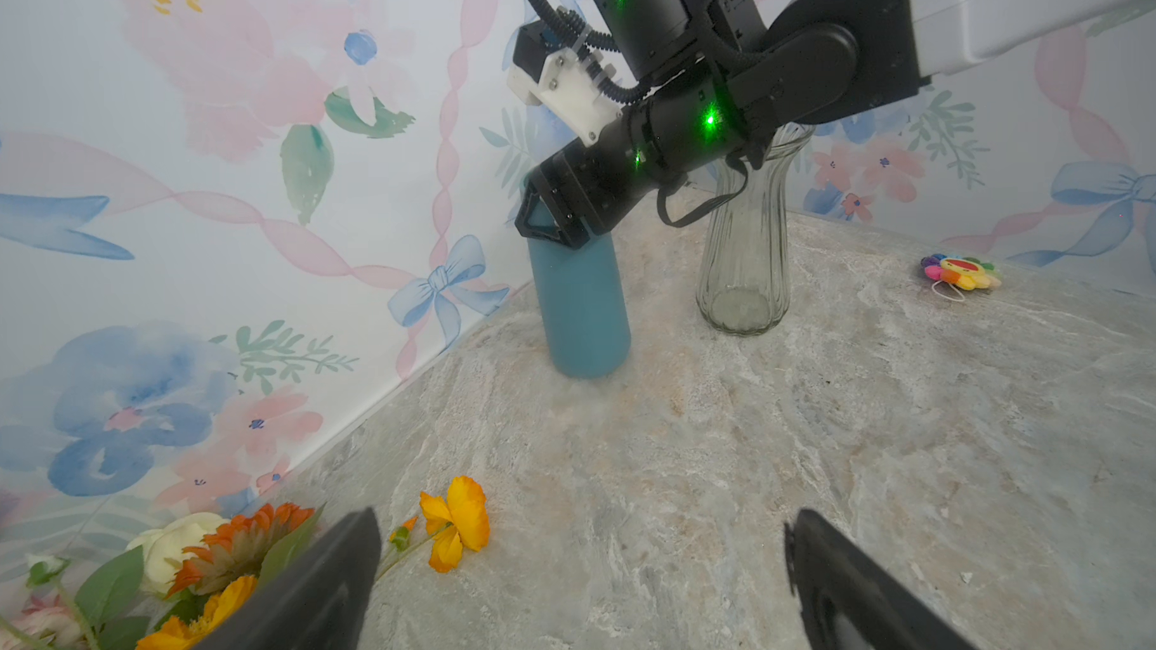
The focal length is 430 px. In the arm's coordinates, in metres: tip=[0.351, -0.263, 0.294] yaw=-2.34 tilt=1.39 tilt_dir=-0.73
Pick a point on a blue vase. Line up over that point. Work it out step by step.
Blue vase: pixel (579, 306)
Where the gripper would land: below the picture
Gap right in the picture ≈ -0.031 m
Gap up in the picture ≈ 0.283 m
Picture right, in the arm's axes = (cos(yaw), sin(yaw)) = (cos(-2.34), sin(-2.34)) = (-0.696, -0.718)
Picture up, in the arm's axes = (-sin(yaw), cos(yaw)) = (0.718, -0.696)
Move = gap right * picture right + gap up * picture up = -0.031 * (-0.696, -0.718) + 0.283 * (0.718, -0.696) = (0.225, -0.175) m
Goal = tip + move = (0.351, -0.263) + (0.225, -0.175) = (0.576, -0.438) m
Distance to move = sqrt(0.225^2 + (-0.175)^2) = 0.285 m
Lined up already (within 0.02 m)? 0.285 >= 0.02, so no
